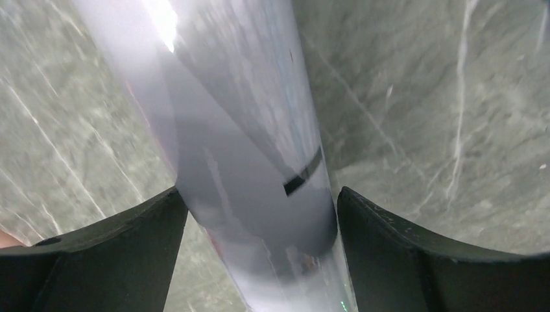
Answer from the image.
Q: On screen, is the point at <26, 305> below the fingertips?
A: yes
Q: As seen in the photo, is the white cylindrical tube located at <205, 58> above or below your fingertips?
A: above
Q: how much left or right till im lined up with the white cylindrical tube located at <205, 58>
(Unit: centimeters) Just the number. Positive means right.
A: -1.6
